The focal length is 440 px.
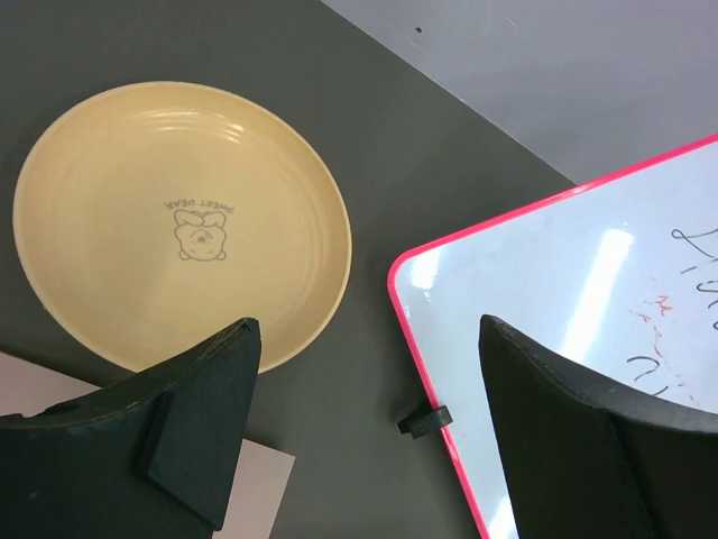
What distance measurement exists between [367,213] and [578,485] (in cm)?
31.2

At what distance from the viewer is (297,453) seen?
290 millimetres

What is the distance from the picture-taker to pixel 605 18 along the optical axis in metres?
0.378

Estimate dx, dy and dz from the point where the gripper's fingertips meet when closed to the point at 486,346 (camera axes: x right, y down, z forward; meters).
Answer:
(0.037, 0.005, -0.012)

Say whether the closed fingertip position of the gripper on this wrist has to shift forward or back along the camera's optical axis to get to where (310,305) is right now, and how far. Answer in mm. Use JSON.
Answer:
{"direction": "forward", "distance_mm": 148}

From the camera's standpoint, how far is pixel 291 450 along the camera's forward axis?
0.947 feet

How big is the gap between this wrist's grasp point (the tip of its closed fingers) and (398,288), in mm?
179

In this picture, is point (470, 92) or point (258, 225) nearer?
point (258, 225)

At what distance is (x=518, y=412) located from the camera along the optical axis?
0.352ft

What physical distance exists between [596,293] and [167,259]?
0.297m

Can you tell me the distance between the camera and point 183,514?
89mm

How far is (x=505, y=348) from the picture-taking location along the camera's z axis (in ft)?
0.384

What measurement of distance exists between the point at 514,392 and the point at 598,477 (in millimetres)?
40

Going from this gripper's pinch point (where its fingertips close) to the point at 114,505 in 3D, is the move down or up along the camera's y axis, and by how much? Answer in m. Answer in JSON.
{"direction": "down", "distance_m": 0.018}

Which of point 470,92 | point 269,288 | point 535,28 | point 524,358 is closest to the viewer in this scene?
point 524,358

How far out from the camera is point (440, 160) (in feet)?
1.456

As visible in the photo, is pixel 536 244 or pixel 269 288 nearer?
pixel 269 288

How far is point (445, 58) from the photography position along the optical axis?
1.462 feet

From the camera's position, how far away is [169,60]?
31.8cm

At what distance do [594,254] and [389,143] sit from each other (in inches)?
7.98

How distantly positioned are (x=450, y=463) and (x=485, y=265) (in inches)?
6.37

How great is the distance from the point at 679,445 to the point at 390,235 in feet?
1.102

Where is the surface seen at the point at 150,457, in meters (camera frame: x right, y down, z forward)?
(-0.038, 0.033, 0.076)

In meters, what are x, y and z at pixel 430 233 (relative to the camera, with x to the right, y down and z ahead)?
(0.061, -0.035, 0.409)

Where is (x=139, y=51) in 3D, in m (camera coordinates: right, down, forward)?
(-0.160, -0.156, 0.308)

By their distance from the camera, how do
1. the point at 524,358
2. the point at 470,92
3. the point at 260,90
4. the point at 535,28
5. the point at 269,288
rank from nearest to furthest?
the point at 524,358, the point at 269,288, the point at 260,90, the point at 535,28, the point at 470,92

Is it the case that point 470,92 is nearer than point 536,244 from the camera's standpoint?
No
